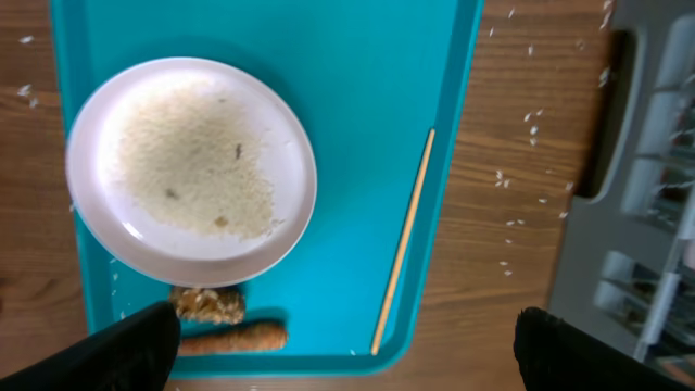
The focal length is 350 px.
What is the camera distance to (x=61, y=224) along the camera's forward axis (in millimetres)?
294

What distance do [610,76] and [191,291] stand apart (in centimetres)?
43.0

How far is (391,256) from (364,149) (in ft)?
0.363

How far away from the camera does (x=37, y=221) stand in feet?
0.951

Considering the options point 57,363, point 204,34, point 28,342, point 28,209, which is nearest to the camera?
point 57,363

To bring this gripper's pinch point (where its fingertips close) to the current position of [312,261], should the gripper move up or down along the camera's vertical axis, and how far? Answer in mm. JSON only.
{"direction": "down", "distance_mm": 28}

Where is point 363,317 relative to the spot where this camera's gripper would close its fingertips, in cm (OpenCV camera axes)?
(1.6, 9.2, 27.0)

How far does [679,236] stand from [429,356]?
0.840ft

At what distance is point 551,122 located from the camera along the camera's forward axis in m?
0.329

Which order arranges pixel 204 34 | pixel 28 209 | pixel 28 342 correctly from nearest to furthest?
pixel 204 34
pixel 28 209
pixel 28 342

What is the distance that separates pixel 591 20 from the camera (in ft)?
1.001

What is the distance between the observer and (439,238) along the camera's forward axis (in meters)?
0.351

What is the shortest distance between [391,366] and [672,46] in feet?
1.264

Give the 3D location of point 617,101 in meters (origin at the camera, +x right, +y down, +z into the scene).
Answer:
(0.242, -0.085, 0.315)

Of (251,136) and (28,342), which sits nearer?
(251,136)

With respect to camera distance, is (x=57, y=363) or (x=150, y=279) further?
(x=150, y=279)

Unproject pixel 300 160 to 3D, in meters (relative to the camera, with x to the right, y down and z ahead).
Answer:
(-0.041, -0.030, 0.296)

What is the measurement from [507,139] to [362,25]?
16.8cm

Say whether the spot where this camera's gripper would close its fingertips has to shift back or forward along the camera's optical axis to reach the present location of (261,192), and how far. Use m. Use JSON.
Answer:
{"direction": "forward", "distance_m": 0.208}

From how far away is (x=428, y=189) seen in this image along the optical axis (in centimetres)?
32.2

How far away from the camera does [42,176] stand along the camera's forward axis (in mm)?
280

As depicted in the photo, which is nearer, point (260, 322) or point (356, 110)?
point (356, 110)

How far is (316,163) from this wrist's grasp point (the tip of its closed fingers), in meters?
0.222

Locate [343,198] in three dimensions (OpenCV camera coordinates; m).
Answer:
(-0.005, 0.002, 0.321)

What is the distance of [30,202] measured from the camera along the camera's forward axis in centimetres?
28.4

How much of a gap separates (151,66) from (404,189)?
0.741 ft

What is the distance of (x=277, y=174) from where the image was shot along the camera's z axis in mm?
299
